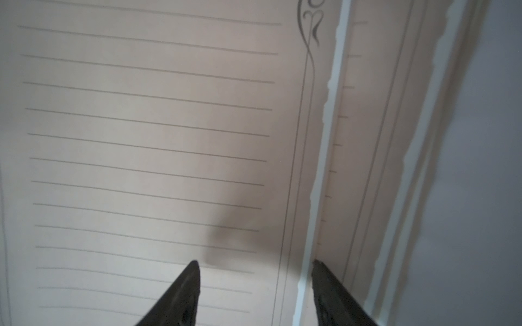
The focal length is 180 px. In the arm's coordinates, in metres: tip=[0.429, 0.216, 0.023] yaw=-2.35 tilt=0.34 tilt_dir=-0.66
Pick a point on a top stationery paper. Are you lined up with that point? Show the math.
Top stationery paper: pixel (146, 135)
Spot straight below the gripper: (256, 264)
Offset right in the image ≈ -0.055 m
Offset up in the image ≈ 0.063 m
Image right, in the arm's axes = (cos(yaw), sin(yaw)) = (cos(-2.35), sin(-2.35)) = (-0.703, -0.711)
Image up, in the arm's axes = (-sin(yaw), cos(yaw)) = (0.711, -0.703)
Move = offset right × image right + offset up × image up = -0.055 × (-0.703, -0.711) + 0.063 × (0.711, -0.703) = (0.083, -0.005) m
Target = tip + move = (0.429, 0.216) + (0.083, -0.005) = (0.512, 0.211) m
Distance to move = √(0.083² + (-0.005)²) = 0.083 m
Lined up (within 0.02 m)? 0.083 ≥ 0.02, so no
